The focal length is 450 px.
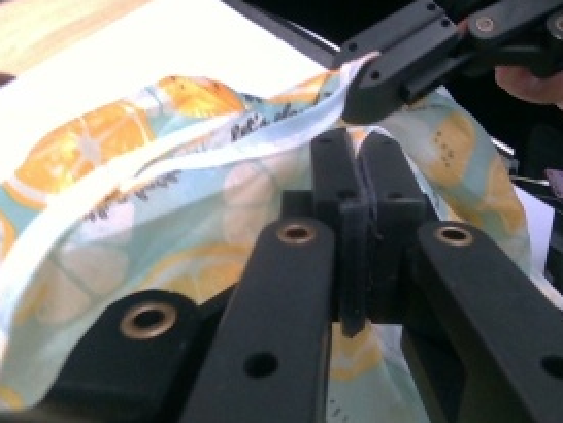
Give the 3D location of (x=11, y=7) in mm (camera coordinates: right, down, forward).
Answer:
(-264, -201, 461)

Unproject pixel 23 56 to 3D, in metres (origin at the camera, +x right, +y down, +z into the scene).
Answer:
(-0.235, -0.142, 0.430)

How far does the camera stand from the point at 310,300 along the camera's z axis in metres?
0.065

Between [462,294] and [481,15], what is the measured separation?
0.441ft

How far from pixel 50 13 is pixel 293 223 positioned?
495mm

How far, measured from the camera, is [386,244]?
88mm

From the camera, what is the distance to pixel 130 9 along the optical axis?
0.504 meters

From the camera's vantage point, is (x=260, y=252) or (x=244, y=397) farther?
(x=260, y=252)

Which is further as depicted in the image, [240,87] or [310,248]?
[240,87]

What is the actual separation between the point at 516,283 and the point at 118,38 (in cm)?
47.3

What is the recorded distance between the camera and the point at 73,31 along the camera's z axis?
0.464m

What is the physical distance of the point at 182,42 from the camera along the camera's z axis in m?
0.473

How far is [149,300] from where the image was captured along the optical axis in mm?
69

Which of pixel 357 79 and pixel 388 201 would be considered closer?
pixel 388 201

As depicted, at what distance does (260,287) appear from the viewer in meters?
0.068

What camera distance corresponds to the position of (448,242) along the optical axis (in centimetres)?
7.7

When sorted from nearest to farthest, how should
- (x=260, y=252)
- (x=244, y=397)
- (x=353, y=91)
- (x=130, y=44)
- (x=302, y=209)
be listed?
(x=244, y=397)
(x=260, y=252)
(x=302, y=209)
(x=353, y=91)
(x=130, y=44)

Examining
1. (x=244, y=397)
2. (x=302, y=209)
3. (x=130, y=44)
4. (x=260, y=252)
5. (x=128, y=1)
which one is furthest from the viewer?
(x=128, y=1)

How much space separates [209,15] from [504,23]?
41.2 cm

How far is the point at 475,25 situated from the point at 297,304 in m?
0.140

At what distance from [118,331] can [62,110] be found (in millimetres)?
369

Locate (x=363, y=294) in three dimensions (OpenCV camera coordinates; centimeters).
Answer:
(1.7, 1.7, 9.1)

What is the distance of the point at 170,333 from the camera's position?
0.062 m
